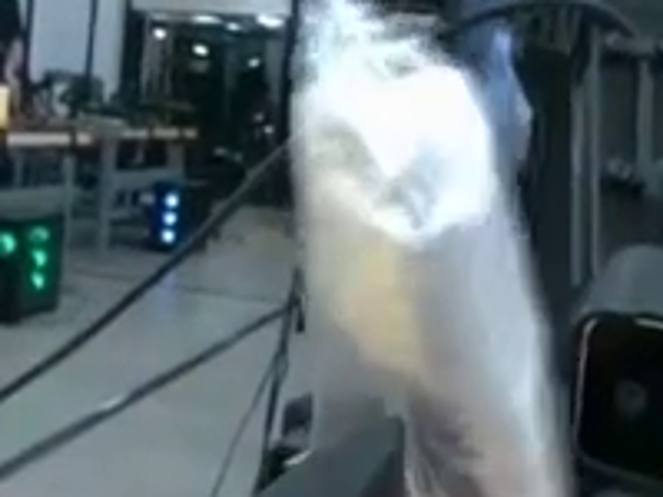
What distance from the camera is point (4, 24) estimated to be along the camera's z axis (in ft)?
18.947

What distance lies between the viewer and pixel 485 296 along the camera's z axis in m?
0.142

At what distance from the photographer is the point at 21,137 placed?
508.3 cm

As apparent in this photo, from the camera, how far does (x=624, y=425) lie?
0.240 metres

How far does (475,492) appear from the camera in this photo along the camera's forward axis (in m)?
0.141

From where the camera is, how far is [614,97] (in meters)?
0.418

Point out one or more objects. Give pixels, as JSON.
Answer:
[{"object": "crinkled wrapper", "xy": [412, 319]}]

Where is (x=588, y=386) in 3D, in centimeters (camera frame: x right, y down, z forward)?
(5.9, 3.2, 24.0)

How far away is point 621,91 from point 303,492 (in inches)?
14.31

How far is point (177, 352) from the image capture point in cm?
459.6

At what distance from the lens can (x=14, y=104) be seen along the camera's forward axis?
538.3cm

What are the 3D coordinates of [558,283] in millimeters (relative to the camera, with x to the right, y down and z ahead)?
(87, 13, 402)

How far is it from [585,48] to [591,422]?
0.208 metres

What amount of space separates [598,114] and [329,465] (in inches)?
13.64
